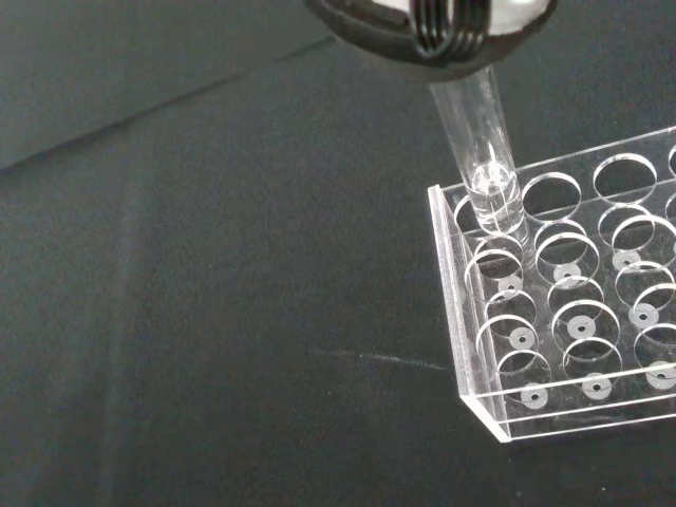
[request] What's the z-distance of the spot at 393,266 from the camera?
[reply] approximately 31.9 cm
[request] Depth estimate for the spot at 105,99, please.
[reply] approximately 46.8 cm
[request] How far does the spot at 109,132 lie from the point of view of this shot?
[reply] approximately 45.0 cm
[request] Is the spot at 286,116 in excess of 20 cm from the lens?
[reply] yep
